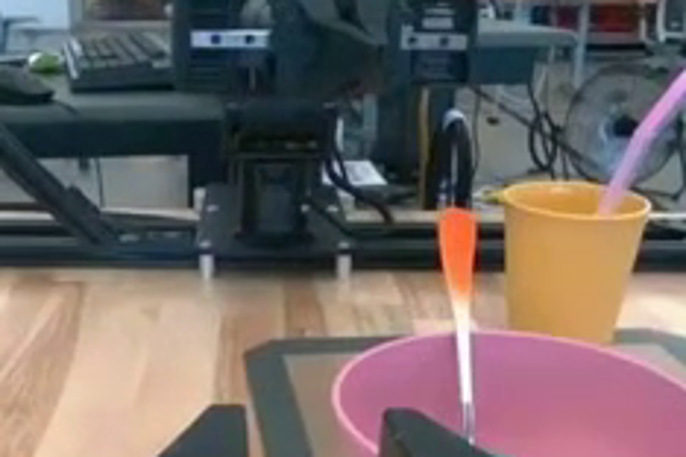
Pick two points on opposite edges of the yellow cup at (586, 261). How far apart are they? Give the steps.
Physical span ≈ 6.8 cm
Edge pixels: (506, 249), (630, 268)
Apparent span = √((630 - 506)² + (268 - 249)²) = 125 px
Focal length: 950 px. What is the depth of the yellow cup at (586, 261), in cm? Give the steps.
Depth = focal length · physical span / apparent span = 950 · 6.8 / 125 = 51.7 cm
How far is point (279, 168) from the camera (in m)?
0.749
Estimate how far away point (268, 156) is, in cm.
74.6
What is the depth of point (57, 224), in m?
0.768
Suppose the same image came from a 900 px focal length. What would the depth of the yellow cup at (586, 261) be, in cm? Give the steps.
Depth = focal length · physical span / apparent span = 900 · 6.8 / 125 = 49.0 cm
